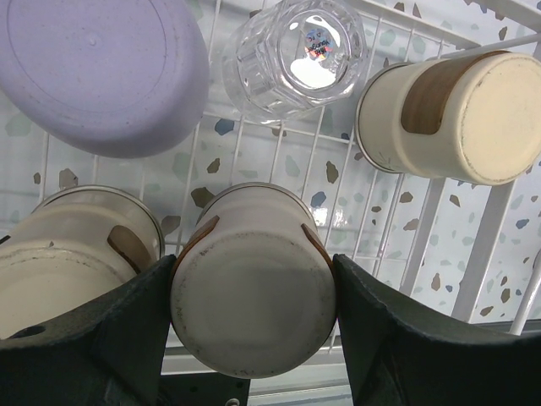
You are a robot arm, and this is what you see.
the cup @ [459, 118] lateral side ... right
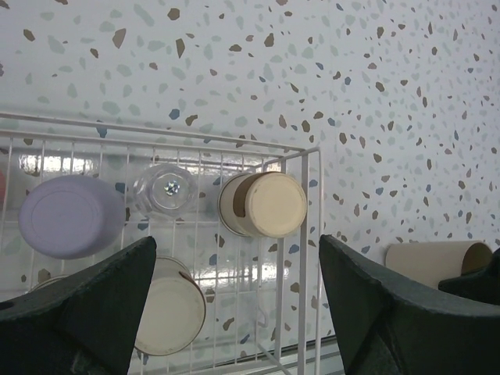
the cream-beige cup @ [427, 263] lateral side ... right
